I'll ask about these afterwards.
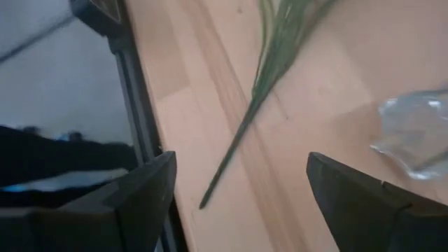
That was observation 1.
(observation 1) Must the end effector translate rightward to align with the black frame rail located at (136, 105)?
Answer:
No.
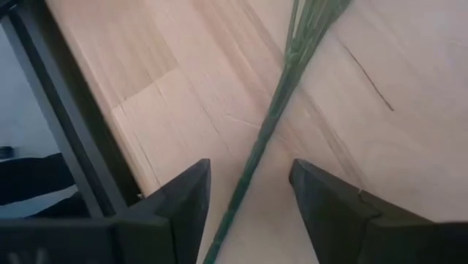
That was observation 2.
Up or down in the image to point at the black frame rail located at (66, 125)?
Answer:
The gripper should go up.
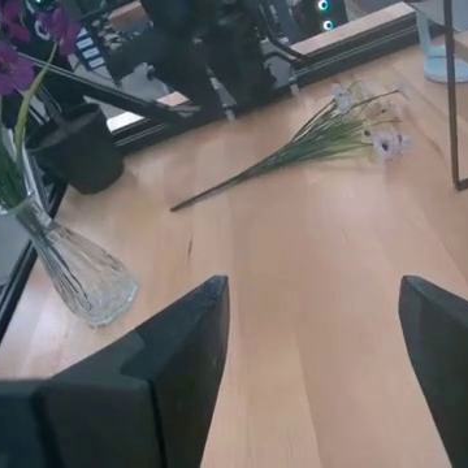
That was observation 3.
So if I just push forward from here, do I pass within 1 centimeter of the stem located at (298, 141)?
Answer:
No.
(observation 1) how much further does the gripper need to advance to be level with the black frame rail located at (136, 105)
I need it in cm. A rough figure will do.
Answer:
About 14 centimeters.
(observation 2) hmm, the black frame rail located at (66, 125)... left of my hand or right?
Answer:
Left, as far as I can tell.
